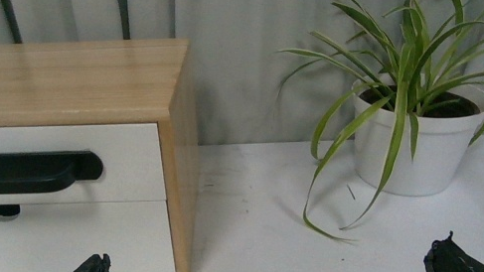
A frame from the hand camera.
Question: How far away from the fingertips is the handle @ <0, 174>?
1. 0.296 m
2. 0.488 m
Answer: 1

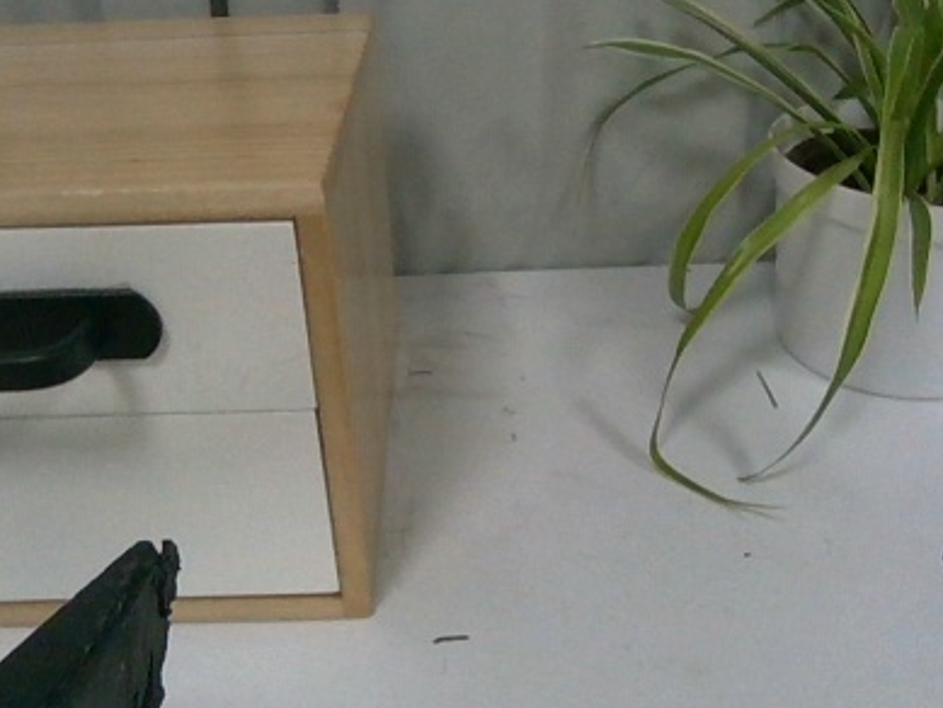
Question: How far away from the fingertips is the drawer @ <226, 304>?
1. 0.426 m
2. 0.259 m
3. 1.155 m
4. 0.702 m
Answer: 2

